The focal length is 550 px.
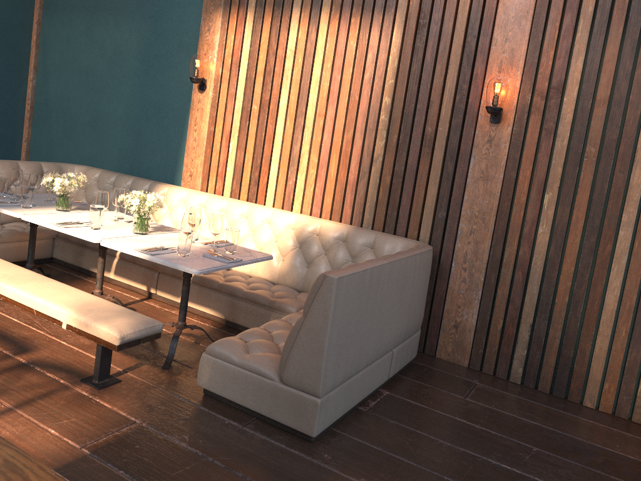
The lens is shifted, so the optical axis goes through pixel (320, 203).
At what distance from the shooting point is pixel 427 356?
4182 mm

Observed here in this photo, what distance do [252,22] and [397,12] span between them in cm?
138

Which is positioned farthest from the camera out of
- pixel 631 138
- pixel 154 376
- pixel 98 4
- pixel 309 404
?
pixel 98 4

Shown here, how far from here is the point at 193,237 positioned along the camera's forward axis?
12.5 ft

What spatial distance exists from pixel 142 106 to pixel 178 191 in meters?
1.17

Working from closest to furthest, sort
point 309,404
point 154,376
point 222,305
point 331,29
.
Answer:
point 309,404, point 154,376, point 222,305, point 331,29

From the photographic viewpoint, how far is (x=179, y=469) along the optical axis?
7.81 ft

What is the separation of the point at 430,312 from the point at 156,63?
3.63 m

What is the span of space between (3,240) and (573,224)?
14.8 feet

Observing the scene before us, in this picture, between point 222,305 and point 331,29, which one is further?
point 331,29

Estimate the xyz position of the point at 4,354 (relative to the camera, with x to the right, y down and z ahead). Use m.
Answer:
(-1.83, 0.87, 3.20)

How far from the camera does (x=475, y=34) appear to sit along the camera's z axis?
399 cm

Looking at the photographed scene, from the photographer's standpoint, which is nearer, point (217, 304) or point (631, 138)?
point (631, 138)

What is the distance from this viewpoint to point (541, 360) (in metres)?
3.88

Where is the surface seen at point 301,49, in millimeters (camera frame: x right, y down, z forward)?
(-162, -1301, 4704)

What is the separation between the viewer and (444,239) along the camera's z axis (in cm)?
413

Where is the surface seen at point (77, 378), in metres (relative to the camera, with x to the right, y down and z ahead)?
(-1.33, 0.96, 3.04)

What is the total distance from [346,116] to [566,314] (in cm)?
221

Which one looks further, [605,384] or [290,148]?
[290,148]

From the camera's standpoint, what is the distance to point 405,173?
14.2ft

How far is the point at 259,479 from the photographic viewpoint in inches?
94.3

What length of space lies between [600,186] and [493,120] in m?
0.83

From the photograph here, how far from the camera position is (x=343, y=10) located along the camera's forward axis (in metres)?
4.50
